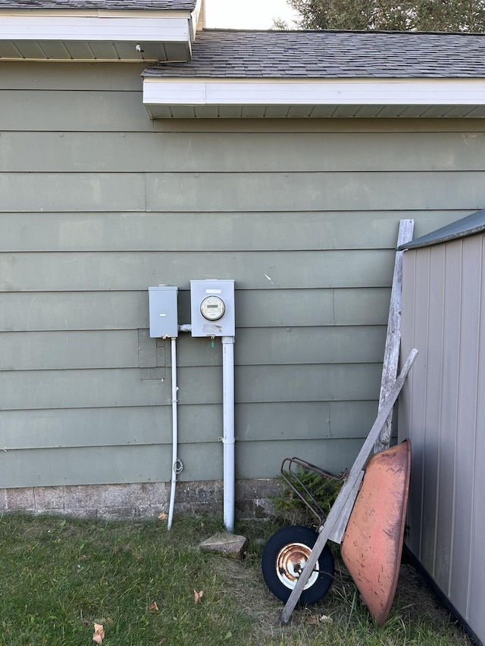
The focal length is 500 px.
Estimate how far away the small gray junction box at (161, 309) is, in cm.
311.5
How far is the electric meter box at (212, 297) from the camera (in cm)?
310.9
